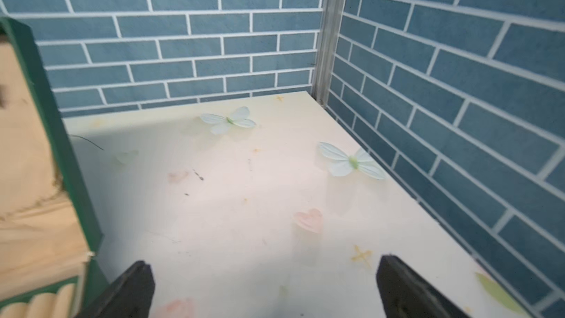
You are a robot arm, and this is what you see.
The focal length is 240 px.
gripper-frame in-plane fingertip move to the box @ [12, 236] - Left 18.6 cm / down 5.5 cm.
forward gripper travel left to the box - 6.1 cm.
